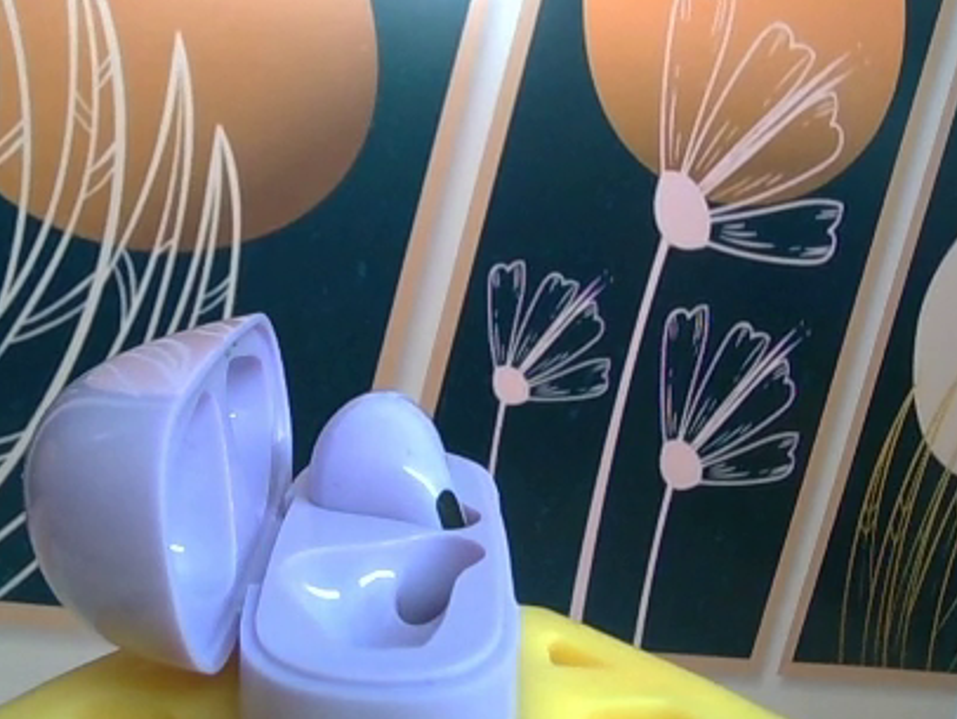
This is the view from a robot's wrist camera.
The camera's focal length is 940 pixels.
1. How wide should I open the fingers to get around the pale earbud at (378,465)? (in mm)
Roughly 12 mm.
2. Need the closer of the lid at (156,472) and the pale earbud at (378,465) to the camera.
The lid.
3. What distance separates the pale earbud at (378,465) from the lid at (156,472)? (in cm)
Roughly 2.5 cm.
